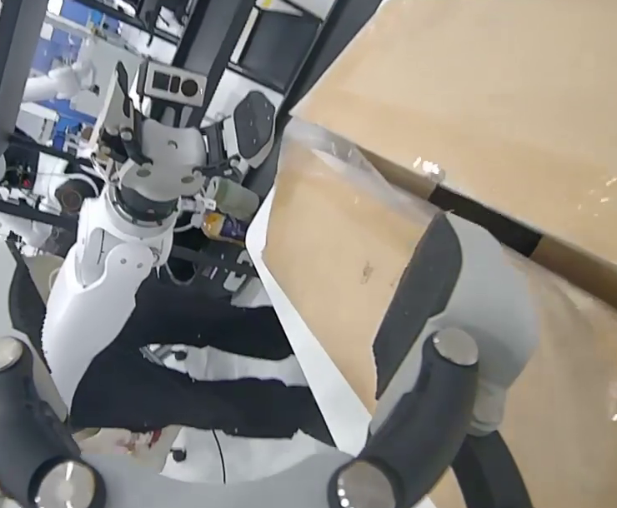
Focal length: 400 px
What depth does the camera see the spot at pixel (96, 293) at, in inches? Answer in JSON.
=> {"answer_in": 15.9}
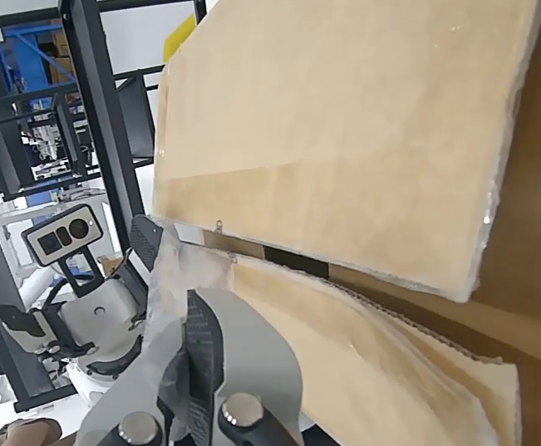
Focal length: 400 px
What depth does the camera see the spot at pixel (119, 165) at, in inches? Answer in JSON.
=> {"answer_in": 28.2}
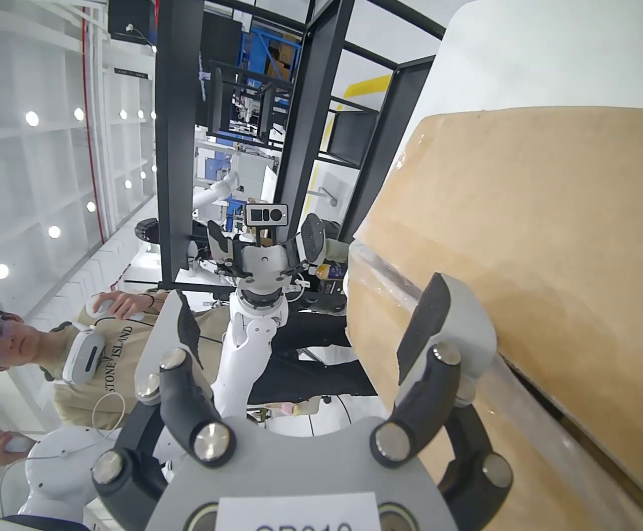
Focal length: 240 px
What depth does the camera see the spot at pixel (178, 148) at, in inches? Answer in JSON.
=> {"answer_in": 22.7}
